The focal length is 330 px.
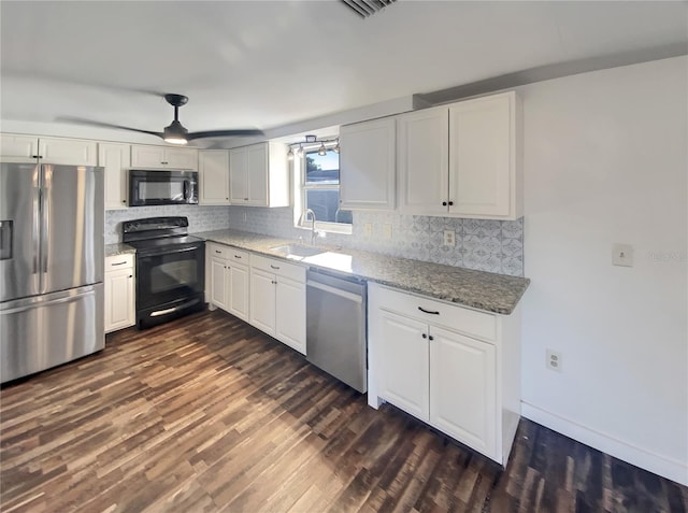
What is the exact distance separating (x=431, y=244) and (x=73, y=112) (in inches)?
119

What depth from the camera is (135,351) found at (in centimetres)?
315

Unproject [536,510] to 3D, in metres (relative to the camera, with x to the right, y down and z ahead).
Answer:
(0.92, 1.20, 1.58)

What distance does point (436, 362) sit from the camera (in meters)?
1.95

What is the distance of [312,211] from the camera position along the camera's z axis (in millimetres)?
3561

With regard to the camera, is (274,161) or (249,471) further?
(274,161)

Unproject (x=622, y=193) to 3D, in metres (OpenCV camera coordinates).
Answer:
(1.50, -0.34, 1.79)

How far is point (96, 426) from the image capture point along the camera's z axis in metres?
2.14

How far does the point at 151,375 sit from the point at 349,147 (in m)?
2.47

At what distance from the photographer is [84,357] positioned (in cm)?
299

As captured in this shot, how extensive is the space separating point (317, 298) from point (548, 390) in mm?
1681

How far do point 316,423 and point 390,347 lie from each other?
2.28 feet

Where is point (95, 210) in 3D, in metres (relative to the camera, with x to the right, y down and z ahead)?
(-2.14, -0.40, 2.86)

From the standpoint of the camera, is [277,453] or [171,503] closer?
[171,503]

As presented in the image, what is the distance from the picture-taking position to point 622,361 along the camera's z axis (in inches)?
73.2

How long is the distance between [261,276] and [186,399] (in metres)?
1.22

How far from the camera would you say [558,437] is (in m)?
2.06

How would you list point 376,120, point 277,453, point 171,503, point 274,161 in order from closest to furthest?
point 171,503
point 277,453
point 376,120
point 274,161

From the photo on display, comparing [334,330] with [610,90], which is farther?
[334,330]

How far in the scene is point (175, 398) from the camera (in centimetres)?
244

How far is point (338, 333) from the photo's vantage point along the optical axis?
250 cm

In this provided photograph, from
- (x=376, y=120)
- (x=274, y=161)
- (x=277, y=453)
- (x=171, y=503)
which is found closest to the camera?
(x=171, y=503)

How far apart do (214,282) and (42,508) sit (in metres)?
2.52
